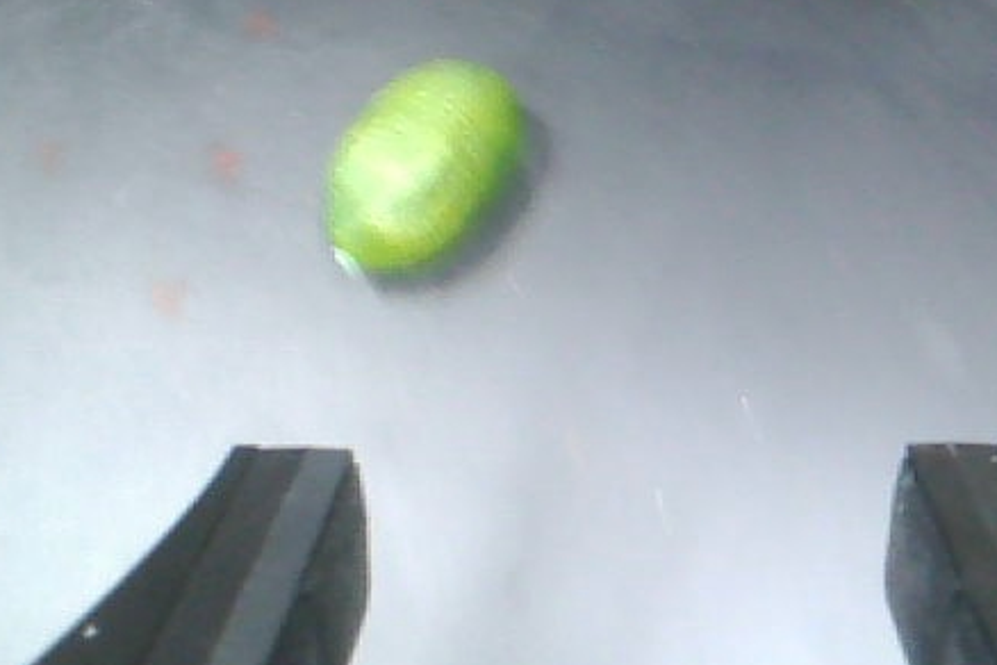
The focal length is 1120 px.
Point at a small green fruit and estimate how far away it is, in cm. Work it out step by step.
Pixel: (429, 162)
Edge pixels: (346, 264), (495, 74)
Apparent size = sqrt((495 - 346)^2 + (264 - 74)^2) = 241 px
Actual size ≈ 8.2 cm
Distance from the camera = focal length * actual size / apparent size = 1120 * 8.2 / 241 = 38.1 cm
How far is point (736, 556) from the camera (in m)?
0.369
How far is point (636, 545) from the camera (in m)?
0.370
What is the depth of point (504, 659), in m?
0.357
